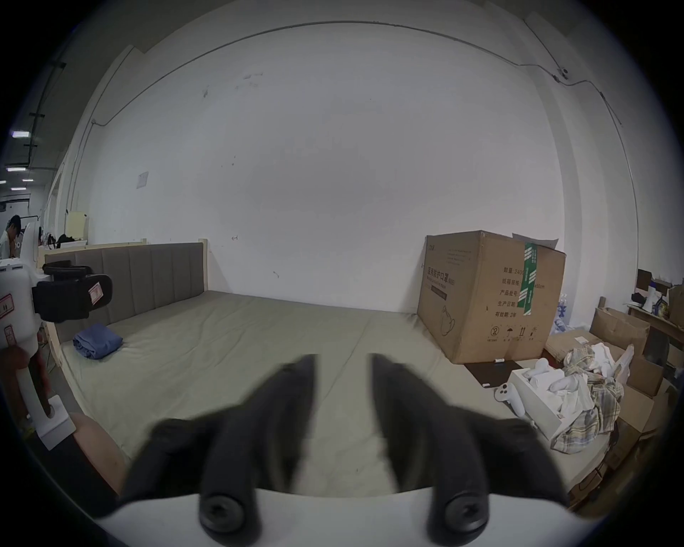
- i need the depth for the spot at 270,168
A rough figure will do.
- About 117 cm.
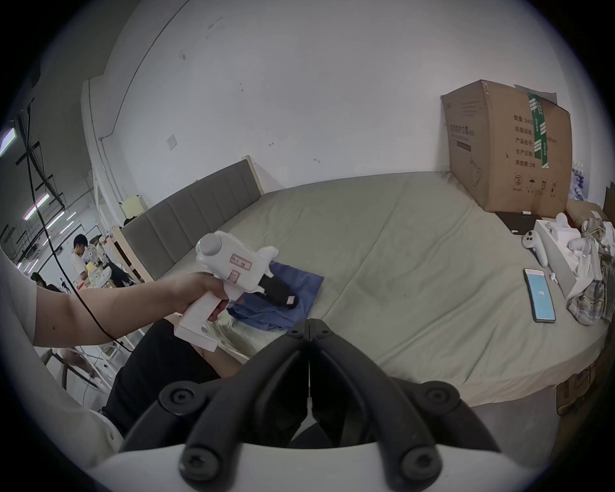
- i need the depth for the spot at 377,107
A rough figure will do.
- About 87 cm.
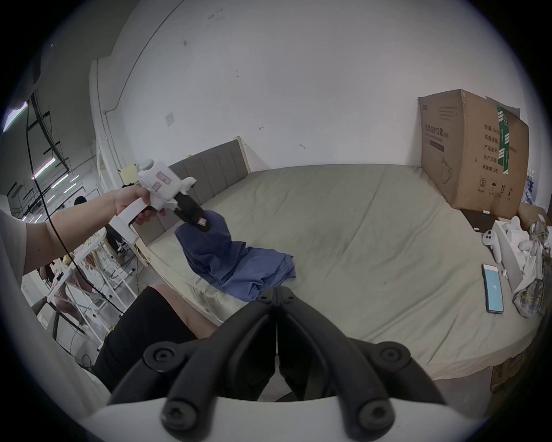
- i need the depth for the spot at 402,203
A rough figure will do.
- About 53 cm.
